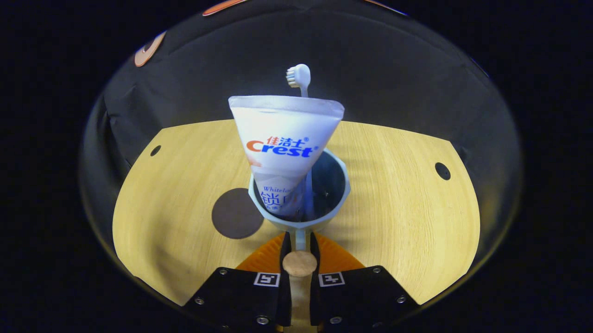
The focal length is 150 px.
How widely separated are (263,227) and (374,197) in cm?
16.1

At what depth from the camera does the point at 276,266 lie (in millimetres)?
79

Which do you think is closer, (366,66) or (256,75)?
(366,66)

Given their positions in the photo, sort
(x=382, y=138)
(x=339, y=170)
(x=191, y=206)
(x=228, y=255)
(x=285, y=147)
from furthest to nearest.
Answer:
(x=382, y=138), (x=191, y=206), (x=228, y=255), (x=339, y=170), (x=285, y=147)

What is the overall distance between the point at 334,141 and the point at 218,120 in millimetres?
334

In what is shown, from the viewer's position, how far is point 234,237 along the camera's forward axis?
173 millimetres

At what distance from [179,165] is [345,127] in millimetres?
386

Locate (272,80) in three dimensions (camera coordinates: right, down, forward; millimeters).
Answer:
(-49, -197, 235)

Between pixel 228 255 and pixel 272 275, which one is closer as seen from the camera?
pixel 272 275

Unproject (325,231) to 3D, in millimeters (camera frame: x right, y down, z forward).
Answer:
(36, 88, 171)

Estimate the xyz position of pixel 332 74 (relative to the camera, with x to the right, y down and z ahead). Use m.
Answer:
(0.062, -0.189, 0.203)

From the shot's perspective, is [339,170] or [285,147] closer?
[285,147]

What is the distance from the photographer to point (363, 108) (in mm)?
262

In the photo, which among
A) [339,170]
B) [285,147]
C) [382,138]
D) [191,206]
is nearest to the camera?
[285,147]

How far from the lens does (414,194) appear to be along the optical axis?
0.18 m

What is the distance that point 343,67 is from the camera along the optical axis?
0.18 meters

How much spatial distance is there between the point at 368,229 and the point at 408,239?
0.07 m

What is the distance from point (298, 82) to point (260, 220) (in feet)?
0.61

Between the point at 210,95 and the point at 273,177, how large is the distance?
35.8cm

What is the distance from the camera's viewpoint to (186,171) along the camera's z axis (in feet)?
0.84

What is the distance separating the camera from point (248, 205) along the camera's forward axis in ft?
0.66

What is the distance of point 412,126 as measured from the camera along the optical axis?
0.26 metres

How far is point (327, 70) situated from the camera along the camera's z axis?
19.7 cm
